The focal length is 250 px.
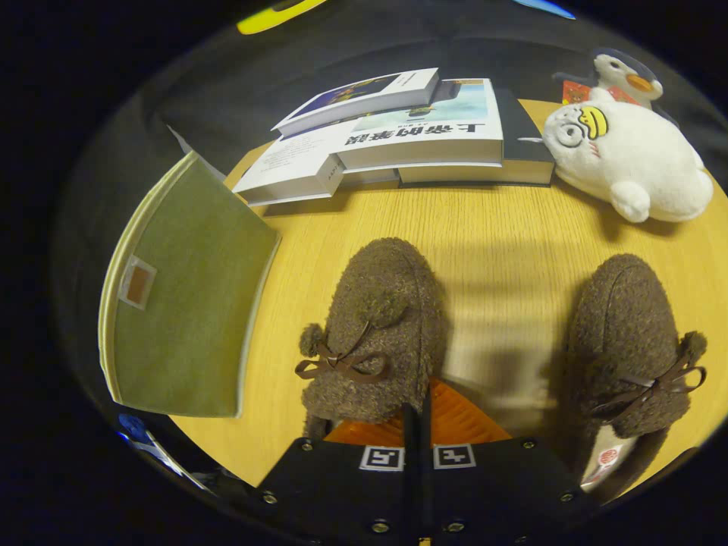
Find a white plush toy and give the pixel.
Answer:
(628, 159)

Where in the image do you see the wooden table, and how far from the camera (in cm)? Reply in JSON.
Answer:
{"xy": [509, 227], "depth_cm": 19.5}

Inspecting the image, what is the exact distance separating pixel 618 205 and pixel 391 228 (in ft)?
0.707

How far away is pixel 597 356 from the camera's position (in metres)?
0.079

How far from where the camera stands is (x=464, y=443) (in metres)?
0.066

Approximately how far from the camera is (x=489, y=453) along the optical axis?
0.052 metres

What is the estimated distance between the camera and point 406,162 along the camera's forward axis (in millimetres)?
220

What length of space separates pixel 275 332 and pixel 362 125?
0.284m

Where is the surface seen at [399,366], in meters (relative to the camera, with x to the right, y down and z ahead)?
(0.016, 0.052, 0.113)

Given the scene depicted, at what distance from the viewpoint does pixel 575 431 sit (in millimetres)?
94

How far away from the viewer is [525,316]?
158 mm

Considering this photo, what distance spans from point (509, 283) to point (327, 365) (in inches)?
6.03

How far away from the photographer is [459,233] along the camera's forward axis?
216mm

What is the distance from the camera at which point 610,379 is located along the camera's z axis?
6.3cm

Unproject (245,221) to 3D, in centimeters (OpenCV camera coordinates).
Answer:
(-13.9, -6.6, 25.9)

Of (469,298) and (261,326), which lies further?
(261,326)

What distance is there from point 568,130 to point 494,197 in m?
0.116

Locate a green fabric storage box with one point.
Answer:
[183, 303]

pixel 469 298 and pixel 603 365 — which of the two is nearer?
pixel 603 365

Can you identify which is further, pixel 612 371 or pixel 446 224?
pixel 446 224
